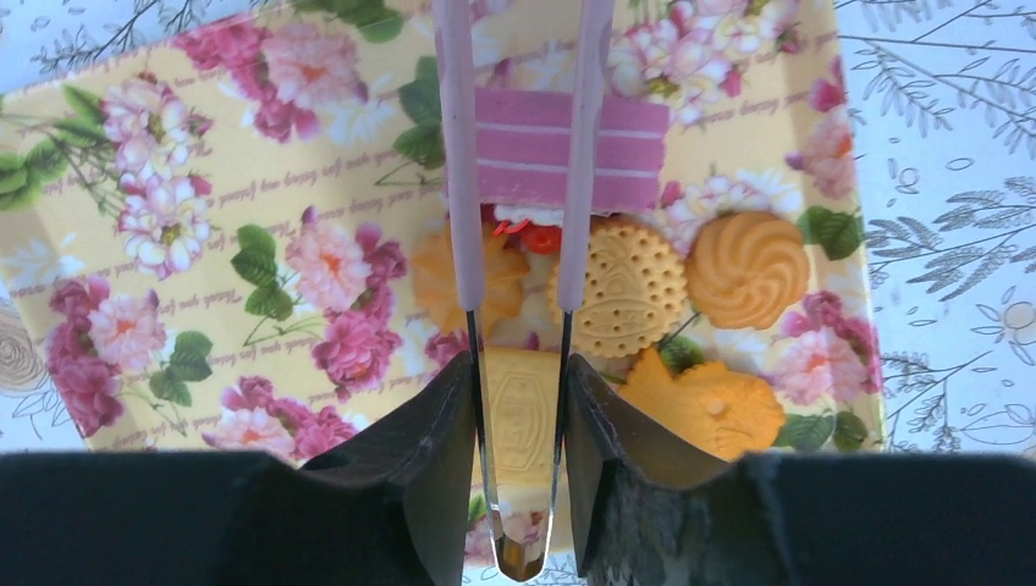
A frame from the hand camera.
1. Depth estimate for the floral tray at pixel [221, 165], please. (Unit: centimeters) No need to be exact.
About 19 cm.
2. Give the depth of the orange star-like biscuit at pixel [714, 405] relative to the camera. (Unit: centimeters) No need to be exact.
About 18 cm.
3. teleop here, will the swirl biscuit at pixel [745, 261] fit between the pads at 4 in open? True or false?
True.
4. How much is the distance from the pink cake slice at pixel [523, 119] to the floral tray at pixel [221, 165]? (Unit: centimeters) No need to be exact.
About 11 cm.
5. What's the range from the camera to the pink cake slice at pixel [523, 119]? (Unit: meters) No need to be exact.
About 0.16 m.
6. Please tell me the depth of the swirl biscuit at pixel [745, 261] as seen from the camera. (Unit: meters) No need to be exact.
About 0.17 m.
